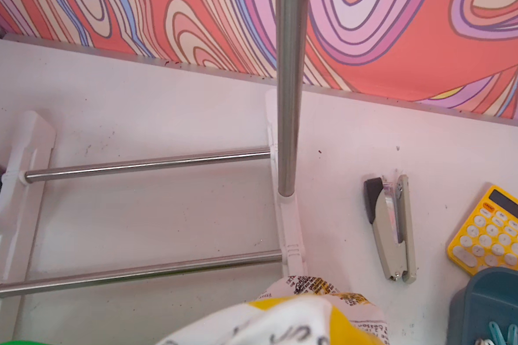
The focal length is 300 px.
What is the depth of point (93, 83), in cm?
56.8
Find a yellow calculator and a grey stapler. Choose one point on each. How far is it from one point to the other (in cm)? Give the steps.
Yellow calculator: pixel (497, 236), depth: about 43.6 cm
Grey stapler: pixel (386, 198), depth: about 44.6 cm
Gap across the image: about 17.0 cm
Depth gap = 44.6 - 43.6 = 1.0 cm
Distance = sqrt(gap across the image^2 + depth gap^2) = sqrt(17.0^2 + 1.0^2) = 17.0 cm
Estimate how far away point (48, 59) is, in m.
0.59
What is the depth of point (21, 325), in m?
0.39
